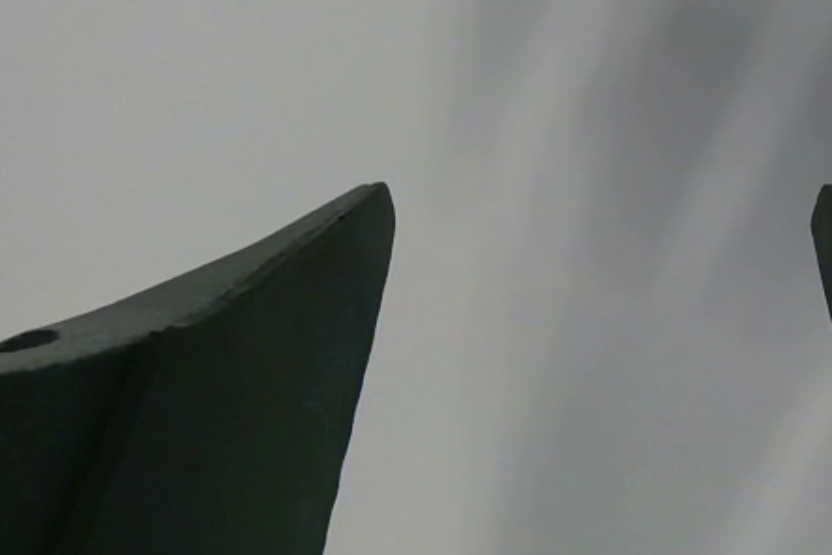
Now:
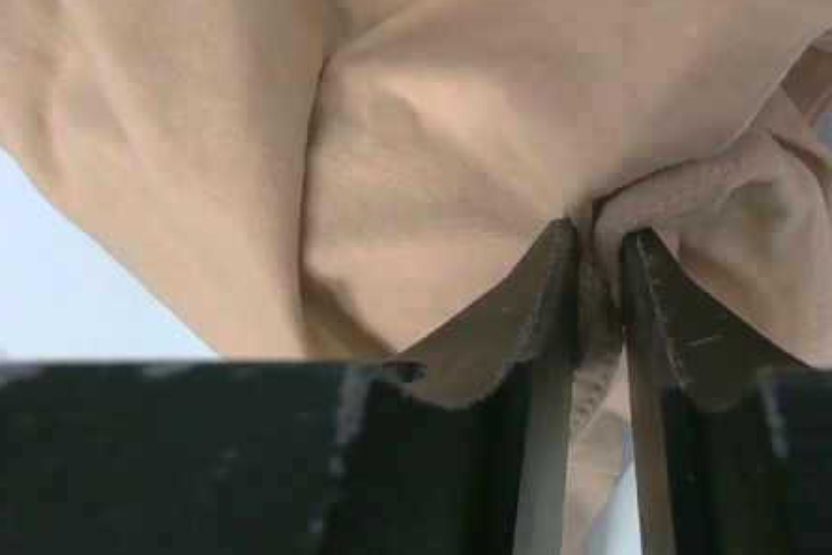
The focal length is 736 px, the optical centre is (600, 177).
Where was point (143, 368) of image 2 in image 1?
on the gripper
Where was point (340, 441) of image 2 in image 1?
on the gripper
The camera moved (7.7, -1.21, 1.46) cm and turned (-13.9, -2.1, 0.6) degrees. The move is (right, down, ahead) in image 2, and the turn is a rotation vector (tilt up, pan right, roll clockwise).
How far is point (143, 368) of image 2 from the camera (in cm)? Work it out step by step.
Match in image 1: it moves with the camera, so can't triangulate
Estimated depth ≈ 3.6 cm
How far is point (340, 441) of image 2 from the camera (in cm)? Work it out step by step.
Match in image 1: it moves with the camera, so can't triangulate
Estimated depth ≈ 3.2 cm
